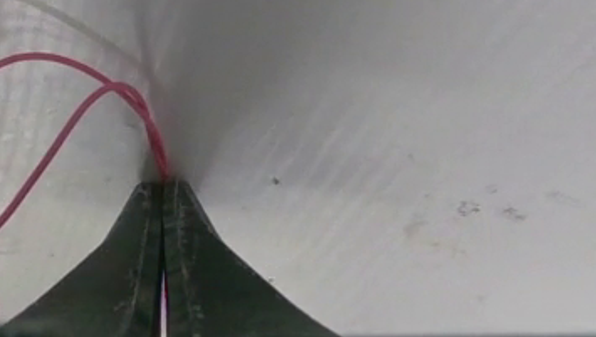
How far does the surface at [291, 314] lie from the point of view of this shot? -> 0.08m.
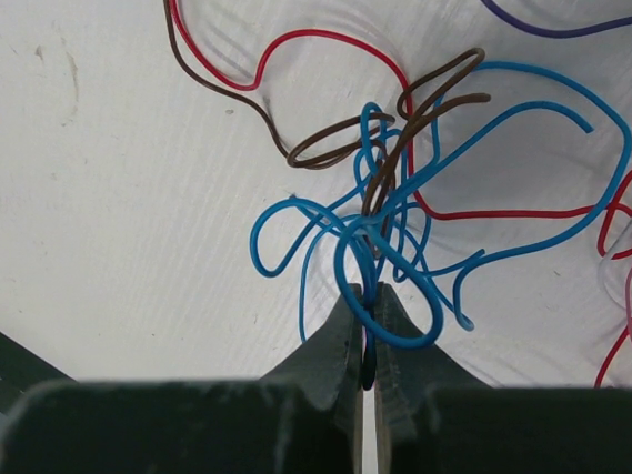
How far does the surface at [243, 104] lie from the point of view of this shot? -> 0.18m.
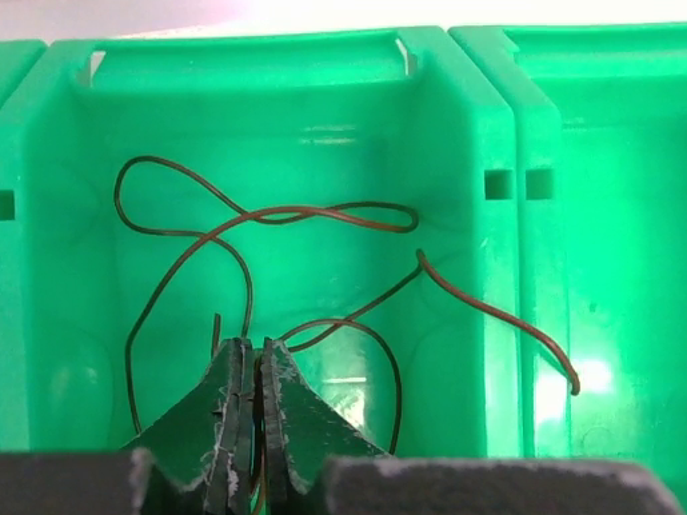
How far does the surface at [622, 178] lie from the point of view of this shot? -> 0.22m.
